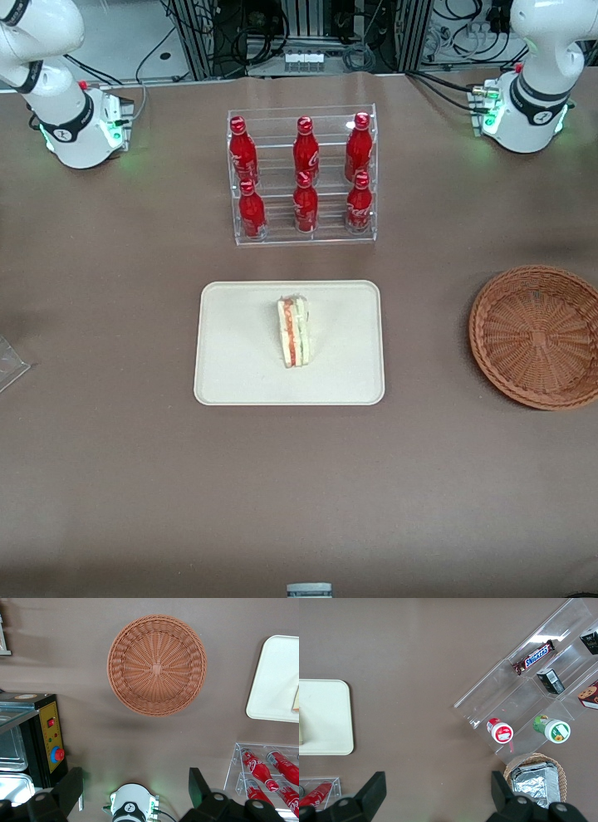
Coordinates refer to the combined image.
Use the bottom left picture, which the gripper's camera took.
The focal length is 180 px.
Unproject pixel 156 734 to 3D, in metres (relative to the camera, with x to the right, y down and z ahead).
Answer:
(0.022, 0.079, 0.663)

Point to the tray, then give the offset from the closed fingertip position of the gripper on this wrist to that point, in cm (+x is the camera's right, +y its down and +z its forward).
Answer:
(273,677), offset (40.5, -16.6, 41.3)

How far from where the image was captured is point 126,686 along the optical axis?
59.0 cm

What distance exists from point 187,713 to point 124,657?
282 mm

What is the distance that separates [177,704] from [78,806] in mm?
638

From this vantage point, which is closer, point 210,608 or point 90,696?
point 210,608

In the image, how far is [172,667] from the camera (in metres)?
0.573

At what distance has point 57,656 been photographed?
1.926 feet

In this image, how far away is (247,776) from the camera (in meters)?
0.672

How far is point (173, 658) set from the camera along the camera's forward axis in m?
0.564

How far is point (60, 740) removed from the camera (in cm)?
65.4

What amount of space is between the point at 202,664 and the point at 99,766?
1.768 feet

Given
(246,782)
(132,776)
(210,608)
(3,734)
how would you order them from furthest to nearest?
(132,776), (246,782), (3,734), (210,608)

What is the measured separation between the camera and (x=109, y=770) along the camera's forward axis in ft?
2.375

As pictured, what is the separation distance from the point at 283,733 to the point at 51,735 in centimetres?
80.0

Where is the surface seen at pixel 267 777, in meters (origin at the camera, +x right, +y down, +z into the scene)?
(0.349, 0.195, 0.539)

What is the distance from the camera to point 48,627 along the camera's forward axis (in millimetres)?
559

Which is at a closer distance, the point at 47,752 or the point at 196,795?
the point at 196,795
